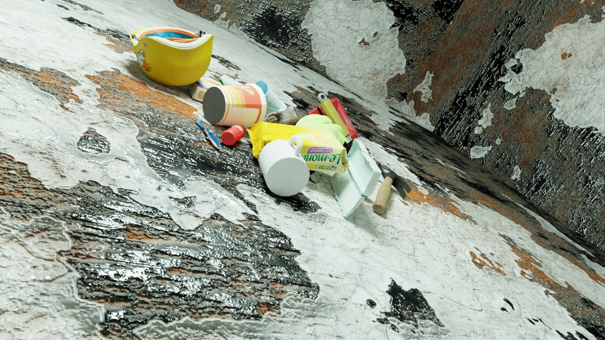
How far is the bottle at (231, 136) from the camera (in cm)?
105.0
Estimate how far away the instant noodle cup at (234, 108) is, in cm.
111.4
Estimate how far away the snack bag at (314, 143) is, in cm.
106.6
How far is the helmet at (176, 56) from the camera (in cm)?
118.8
